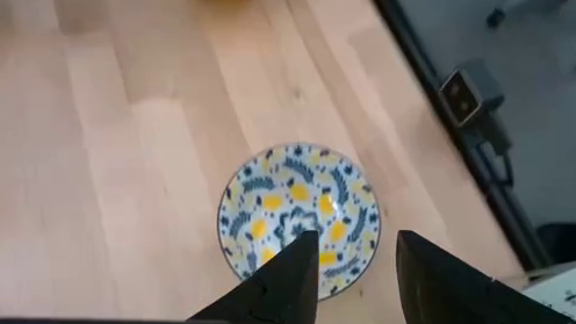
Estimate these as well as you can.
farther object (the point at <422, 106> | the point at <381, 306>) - the point at <422, 106>
